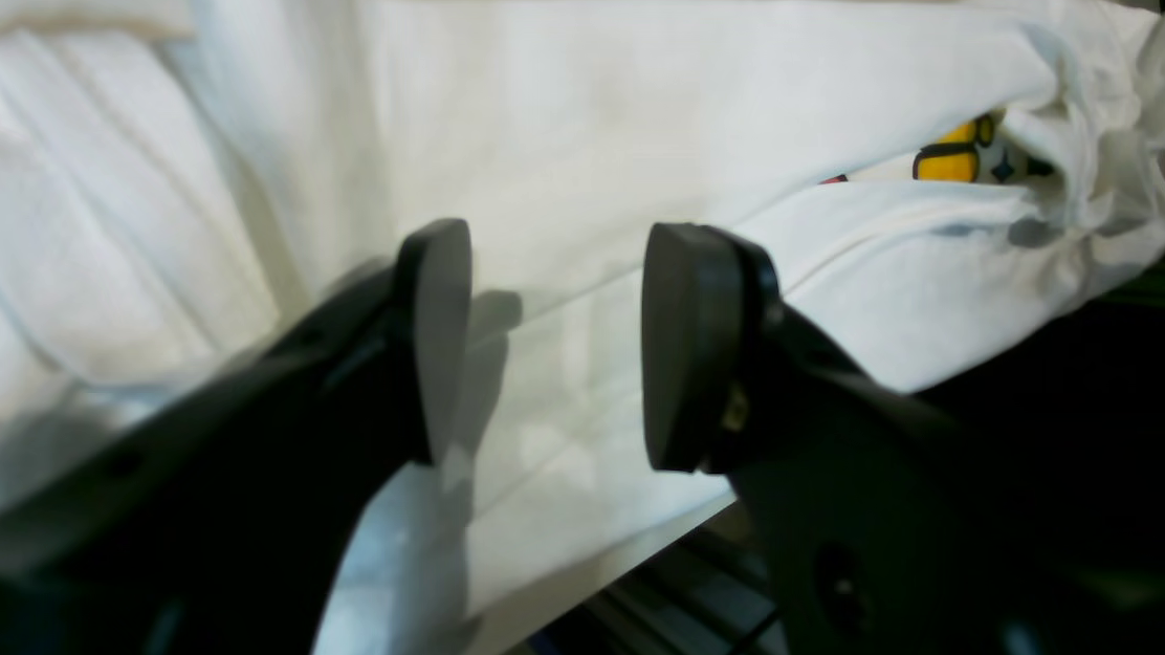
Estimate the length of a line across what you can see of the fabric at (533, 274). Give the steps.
Physical span ≈ 18.8 cm
Endpoints: (513, 592), (552, 0)
Span in pixels = √((552 - 513)² + (592 - 0)²) = 593 px
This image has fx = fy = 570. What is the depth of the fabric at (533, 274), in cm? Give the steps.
Depth = focal length × physical span / span in pixels = 570 × 18.8 / 593 = 18.1 cm
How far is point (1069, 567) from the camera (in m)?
0.045
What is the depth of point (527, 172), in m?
0.176
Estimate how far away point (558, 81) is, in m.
0.175
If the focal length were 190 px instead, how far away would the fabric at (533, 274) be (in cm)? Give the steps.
Depth = focal length × physical span / span in pixels = 190 × 18.8 / 593 = 6.0 cm
